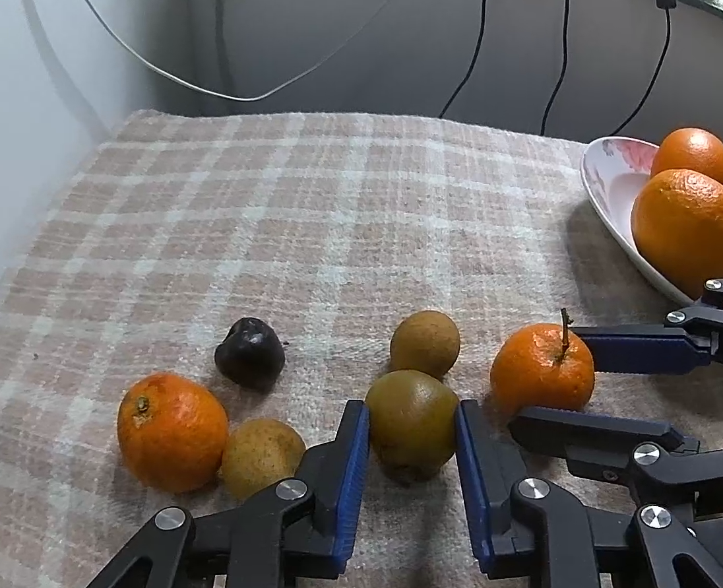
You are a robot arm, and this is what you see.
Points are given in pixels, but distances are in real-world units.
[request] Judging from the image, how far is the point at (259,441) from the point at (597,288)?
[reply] Roughly 17.1 cm
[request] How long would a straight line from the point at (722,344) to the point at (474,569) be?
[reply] Roughly 11.5 cm
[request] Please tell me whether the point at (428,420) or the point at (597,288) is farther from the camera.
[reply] The point at (597,288)
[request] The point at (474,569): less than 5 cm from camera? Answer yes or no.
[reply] No
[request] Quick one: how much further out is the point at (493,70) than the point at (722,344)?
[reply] Roughly 26.9 cm
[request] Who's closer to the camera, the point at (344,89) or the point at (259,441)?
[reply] The point at (259,441)
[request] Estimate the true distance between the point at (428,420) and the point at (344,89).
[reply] Roughly 40.1 cm
